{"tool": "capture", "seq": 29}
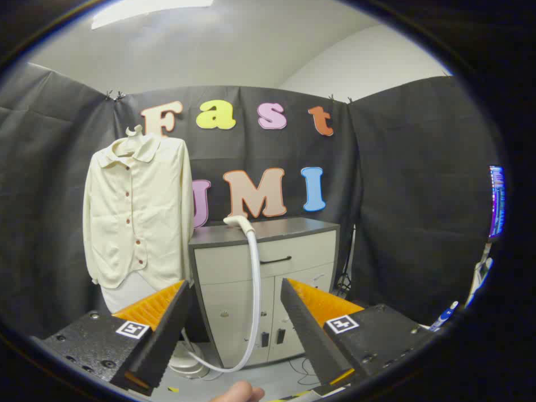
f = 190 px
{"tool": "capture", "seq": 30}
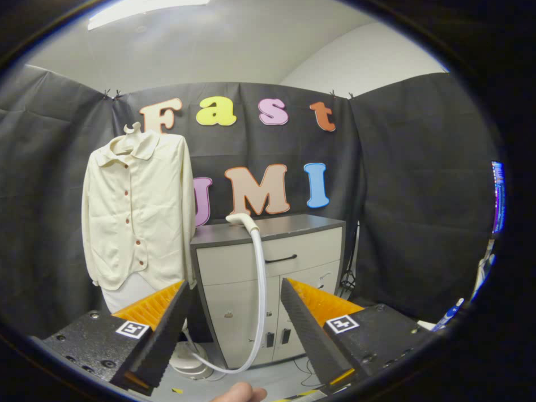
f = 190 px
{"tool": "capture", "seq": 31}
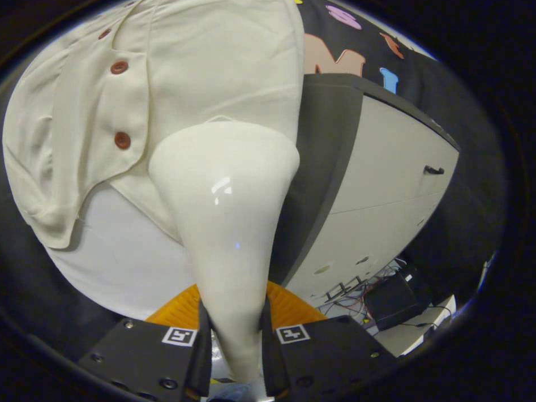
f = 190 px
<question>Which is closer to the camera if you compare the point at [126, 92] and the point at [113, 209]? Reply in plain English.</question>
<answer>Closer: the point at [126, 92]</answer>
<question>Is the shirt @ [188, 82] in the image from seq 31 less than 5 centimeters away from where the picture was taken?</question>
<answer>no</answer>
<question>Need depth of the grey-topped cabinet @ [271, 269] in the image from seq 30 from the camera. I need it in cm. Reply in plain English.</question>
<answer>About 55.5 centimeters.</answer>
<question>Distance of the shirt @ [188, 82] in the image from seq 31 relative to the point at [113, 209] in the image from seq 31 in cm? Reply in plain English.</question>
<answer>Around 14.2 centimeters.</answer>
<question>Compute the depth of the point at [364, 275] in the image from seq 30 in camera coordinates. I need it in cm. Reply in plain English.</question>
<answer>The depth is 122.8 centimeters.</answer>
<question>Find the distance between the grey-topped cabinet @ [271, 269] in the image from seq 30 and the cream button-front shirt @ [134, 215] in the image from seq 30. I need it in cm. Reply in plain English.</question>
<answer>It's about 47.8 centimeters.</answer>
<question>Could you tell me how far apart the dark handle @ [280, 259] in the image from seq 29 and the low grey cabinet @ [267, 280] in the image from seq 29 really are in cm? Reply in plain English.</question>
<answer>About 9.7 centimeters, straight-line.</answer>
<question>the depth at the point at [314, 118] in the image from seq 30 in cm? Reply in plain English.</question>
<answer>The depth is 111.3 centimeters.</answer>
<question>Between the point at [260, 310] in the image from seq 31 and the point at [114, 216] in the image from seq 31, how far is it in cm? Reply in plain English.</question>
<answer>About 15.6 centimeters apart.</answer>
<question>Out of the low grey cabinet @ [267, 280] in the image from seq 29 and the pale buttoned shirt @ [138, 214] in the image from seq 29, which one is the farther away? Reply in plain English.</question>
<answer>The low grey cabinet lies farther out.</answer>
